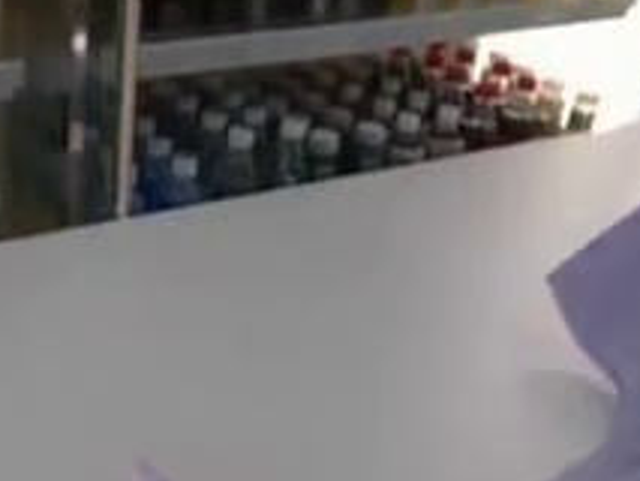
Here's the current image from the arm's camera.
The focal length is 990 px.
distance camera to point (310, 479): 39 centimeters.
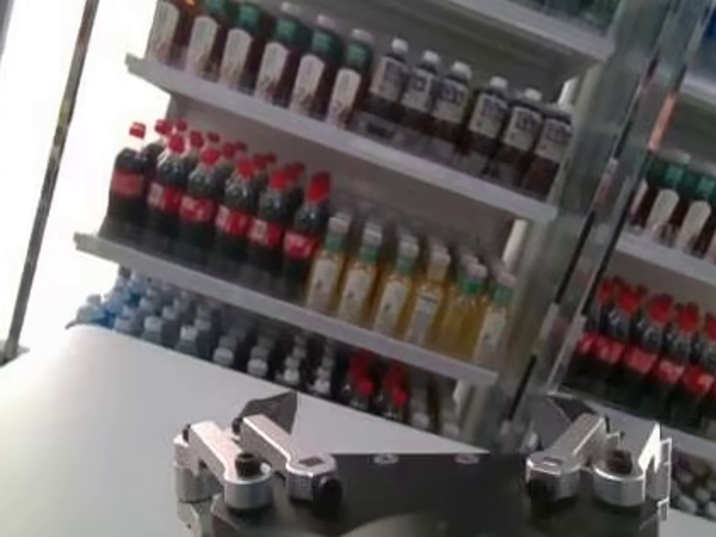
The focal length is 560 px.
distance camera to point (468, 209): 142 centimeters.
